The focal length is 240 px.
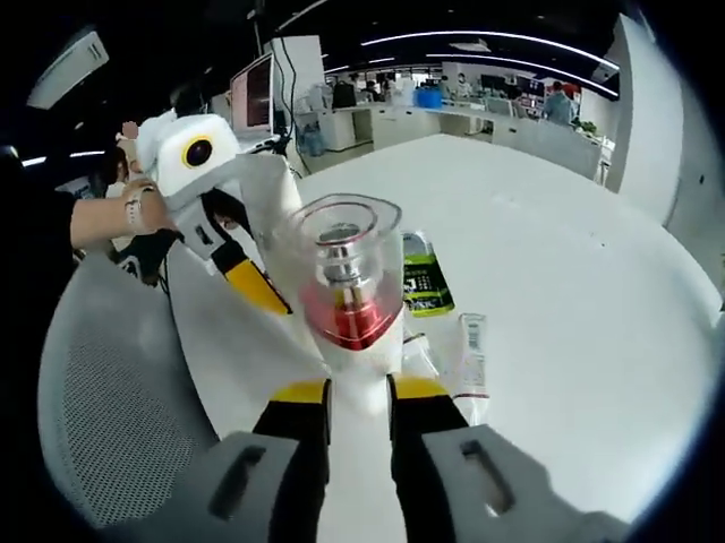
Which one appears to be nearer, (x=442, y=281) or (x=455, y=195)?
(x=442, y=281)

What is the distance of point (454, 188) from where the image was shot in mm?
459

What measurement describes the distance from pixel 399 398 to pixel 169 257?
0.544 m

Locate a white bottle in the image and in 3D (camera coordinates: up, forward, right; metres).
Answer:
[346, 283], at (-0.004, 0.080, -0.005)

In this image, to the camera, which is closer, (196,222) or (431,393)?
(431,393)

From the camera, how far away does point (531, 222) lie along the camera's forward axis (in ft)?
1.128

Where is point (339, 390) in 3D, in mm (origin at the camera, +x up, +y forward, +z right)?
(-104, 187, -18)

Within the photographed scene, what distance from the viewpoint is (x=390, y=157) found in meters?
0.658

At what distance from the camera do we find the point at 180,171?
12.6 centimetres

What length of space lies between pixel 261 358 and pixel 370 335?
17.9 cm

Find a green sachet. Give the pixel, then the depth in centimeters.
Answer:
(425, 289), 26.0 centimeters

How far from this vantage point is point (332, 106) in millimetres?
2936

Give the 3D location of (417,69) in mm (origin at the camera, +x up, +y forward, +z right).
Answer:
(4278, 3619, 1213)

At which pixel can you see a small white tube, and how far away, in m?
(474, 339), 0.176 m

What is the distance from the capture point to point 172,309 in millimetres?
284

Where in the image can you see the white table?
(566, 283)

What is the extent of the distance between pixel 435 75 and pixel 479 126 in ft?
4.930

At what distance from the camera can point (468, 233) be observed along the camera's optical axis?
0.335 m

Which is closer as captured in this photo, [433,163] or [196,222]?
[196,222]

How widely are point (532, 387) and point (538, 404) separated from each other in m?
0.019

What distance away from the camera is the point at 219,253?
14.7 cm
